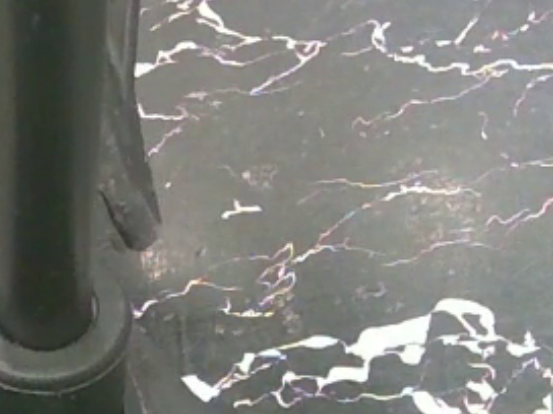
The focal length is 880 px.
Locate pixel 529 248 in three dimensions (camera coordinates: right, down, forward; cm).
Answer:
(8.9, 1.6, 35.3)

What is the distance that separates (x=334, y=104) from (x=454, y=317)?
111 mm

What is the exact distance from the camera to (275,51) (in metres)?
0.424

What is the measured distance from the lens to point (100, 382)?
0.103 meters

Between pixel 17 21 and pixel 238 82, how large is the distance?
35.4 centimetres

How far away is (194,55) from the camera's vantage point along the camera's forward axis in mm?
431

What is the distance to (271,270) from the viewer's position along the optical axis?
1.188 feet

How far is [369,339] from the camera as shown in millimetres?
342

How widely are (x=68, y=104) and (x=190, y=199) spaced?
1.029 feet

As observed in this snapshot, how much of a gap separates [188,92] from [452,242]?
14.0 centimetres

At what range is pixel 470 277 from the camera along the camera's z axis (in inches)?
13.79

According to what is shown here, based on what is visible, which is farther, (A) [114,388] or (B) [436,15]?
(B) [436,15]

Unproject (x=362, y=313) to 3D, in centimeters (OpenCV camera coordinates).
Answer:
(3.0, 4.0, 34.7)

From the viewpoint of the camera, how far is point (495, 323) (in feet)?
1.113

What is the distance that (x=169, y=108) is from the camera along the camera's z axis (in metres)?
0.416

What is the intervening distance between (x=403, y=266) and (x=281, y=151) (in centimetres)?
7.5

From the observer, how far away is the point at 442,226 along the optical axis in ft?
1.191

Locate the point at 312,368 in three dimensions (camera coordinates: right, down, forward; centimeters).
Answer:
(1.2, 6.0, 33.8)
